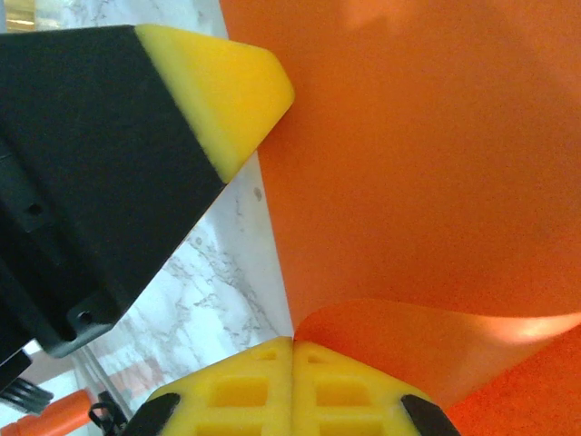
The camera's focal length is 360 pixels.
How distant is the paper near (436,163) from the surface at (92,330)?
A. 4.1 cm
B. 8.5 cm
B
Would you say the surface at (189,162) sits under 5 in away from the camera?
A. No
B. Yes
B
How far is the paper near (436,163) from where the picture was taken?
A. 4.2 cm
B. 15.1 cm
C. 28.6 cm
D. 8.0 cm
D
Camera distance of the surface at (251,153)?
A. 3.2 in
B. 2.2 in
A
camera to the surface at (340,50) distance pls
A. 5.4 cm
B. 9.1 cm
B
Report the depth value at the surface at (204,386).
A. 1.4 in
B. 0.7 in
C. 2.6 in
C
